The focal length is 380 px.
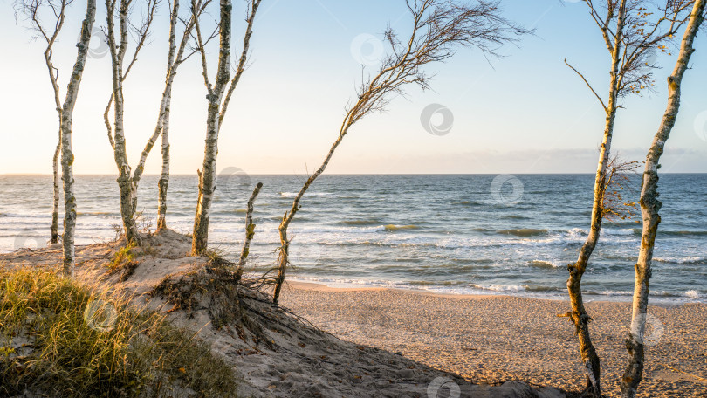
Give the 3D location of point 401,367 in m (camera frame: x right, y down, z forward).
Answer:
(0.78, 2.71, 6.18)

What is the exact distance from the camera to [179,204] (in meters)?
44.8

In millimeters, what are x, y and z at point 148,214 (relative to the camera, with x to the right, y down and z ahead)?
(-19479, 1454, 36562)

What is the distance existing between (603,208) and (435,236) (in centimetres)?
2083

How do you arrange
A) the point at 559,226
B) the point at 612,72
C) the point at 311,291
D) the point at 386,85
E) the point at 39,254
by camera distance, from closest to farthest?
the point at 612,72
the point at 386,85
the point at 39,254
the point at 311,291
the point at 559,226

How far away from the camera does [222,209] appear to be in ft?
128

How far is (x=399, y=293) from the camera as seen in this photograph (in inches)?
513

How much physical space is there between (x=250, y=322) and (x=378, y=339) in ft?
13.0

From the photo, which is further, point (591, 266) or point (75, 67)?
point (591, 266)

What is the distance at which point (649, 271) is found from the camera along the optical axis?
424 cm

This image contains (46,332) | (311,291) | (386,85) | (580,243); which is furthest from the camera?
(580,243)

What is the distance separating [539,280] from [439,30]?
465 inches

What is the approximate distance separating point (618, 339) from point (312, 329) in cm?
732

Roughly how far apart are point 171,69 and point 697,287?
61.7ft

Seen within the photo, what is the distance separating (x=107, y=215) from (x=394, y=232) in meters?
25.2

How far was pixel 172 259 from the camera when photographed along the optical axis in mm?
6520

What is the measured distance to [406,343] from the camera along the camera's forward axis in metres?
8.34

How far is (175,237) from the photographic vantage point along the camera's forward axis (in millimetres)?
9688

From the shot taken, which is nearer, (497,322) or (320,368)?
(320,368)

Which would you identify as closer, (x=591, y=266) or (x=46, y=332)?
(x=46, y=332)

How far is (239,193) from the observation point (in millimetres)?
64250

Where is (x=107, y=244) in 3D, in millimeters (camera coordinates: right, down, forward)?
(-6096, 1137, 9531)

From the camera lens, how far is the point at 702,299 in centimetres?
1284
